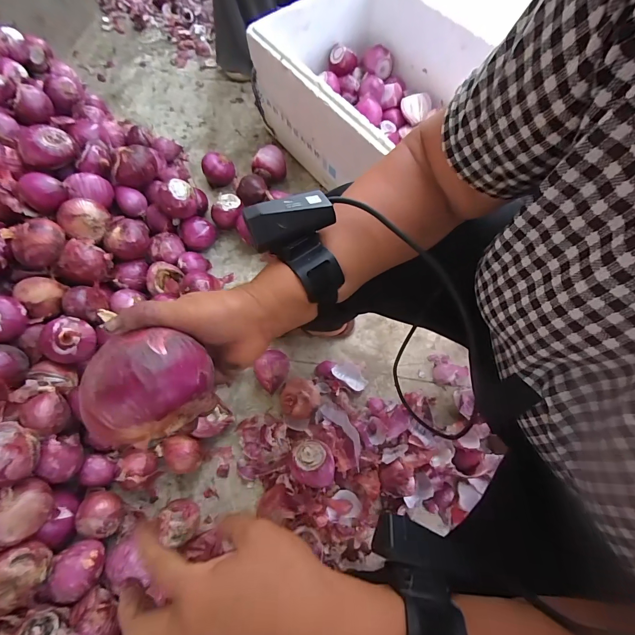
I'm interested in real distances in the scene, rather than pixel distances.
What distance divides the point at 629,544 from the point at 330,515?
0.545 metres

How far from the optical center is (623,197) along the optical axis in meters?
0.179

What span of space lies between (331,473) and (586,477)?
481mm

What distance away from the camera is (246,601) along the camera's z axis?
7.59 inches

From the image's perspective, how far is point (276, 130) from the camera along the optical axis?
3.230 ft

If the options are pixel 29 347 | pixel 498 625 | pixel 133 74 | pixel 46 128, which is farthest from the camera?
pixel 133 74

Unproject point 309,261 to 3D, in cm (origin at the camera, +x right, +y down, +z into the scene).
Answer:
(-0.6, -4.6, 28.1)

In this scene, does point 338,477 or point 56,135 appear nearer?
point 338,477

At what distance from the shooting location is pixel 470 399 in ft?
2.375

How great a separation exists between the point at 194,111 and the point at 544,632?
4.257ft

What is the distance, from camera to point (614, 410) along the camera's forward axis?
0.208 metres

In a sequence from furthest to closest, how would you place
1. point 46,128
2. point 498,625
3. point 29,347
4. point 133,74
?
point 133,74 → point 46,128 → point 29,347 → point 498,625

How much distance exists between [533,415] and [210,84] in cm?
127.0

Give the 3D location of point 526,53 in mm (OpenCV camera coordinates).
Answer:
(125, -157, 202)

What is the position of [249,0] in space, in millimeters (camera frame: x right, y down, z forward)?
(-189, -885, 946)

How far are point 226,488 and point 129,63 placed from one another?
131.9 cm

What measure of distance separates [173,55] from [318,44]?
53.3 centimetres

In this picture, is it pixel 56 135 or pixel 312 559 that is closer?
pixel 312 559

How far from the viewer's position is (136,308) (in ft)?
0.770

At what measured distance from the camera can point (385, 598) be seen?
212mm

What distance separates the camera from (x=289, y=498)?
0.649 meters

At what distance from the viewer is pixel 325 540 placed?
0.652 m

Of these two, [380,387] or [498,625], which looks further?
[380,387]
